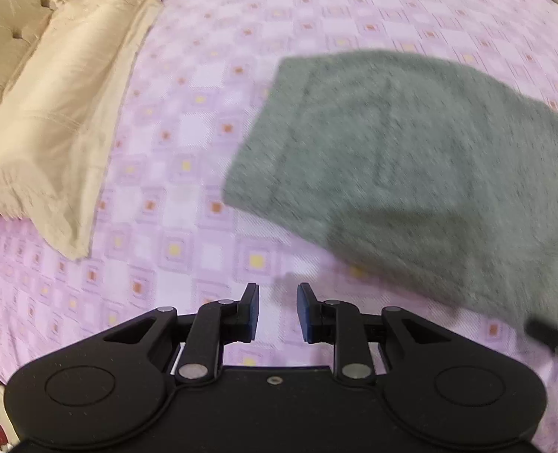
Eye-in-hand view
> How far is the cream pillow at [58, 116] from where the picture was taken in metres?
0.262 metres
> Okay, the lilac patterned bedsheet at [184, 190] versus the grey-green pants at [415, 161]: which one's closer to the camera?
the grey-green pants
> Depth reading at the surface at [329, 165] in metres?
0.220 metres
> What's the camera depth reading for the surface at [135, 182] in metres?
0.260 metres
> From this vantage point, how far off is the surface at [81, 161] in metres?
0.289 metres
